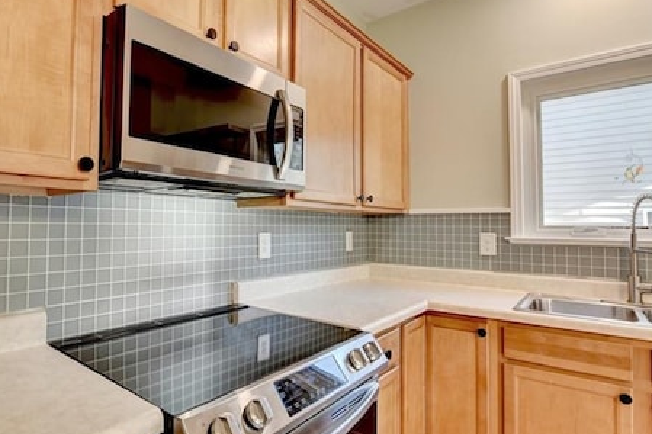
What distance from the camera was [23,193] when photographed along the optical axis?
39.4 inches

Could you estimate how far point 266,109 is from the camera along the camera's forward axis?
132 cm

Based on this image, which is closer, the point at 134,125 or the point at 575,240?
the point at 134,125

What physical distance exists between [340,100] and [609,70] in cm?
139

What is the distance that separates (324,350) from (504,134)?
177 cm

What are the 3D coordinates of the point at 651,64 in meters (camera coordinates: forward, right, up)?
(2.07, 1.54, 0.73)

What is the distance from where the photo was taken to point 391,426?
1569 millimetres

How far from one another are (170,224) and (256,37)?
753 mm

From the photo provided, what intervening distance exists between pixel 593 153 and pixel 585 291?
2.35 feet

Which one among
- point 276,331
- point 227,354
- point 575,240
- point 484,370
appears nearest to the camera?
point 227,354

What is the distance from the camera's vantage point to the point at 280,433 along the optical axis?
87cm

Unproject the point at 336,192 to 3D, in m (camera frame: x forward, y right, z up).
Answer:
(1.82, 0.04, 0.11)

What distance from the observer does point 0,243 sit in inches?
38.3

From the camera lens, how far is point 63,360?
3.10ft

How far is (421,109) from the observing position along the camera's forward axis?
8.46 feet

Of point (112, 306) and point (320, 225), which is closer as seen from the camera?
point (112, 306)

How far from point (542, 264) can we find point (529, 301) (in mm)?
300

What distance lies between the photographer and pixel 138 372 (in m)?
0.91

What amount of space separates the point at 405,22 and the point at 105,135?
2.30m

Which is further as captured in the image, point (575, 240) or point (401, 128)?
point (401, 128)

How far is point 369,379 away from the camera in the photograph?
4.27 ft

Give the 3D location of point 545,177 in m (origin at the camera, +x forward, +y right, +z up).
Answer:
(2.30, 1.18, 0.21)

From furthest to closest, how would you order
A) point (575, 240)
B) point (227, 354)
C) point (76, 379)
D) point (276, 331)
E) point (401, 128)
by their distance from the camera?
point (401, 128)
point (575, 240)
point (276, 331)
point (227, 354)
point (76, 379)
